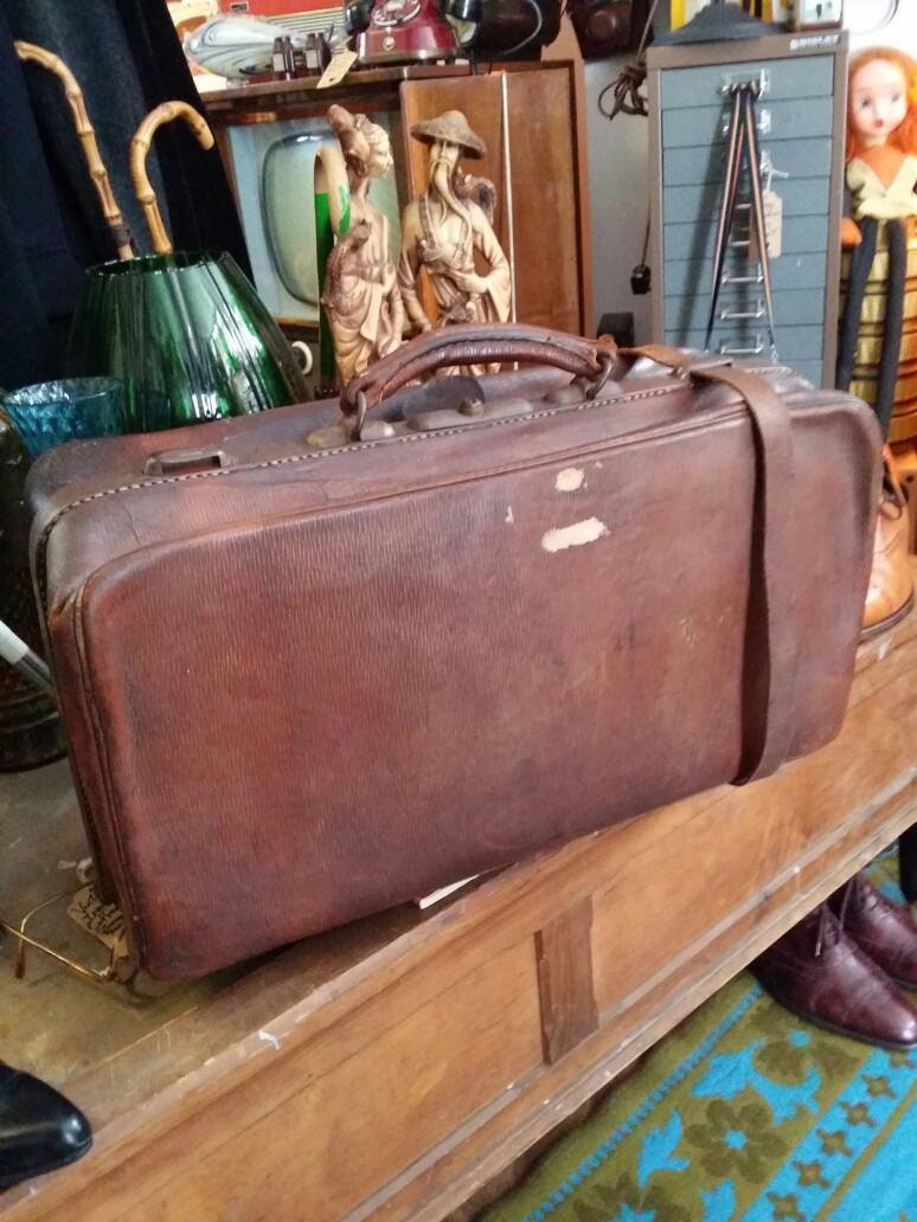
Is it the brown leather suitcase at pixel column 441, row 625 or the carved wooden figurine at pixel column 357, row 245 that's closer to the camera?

The brown leather suitcase is nearer the lens.

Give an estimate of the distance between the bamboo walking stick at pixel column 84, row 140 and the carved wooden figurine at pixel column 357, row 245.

Best guess: 30 cm.

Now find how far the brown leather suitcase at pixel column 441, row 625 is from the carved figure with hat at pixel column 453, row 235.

47 cm

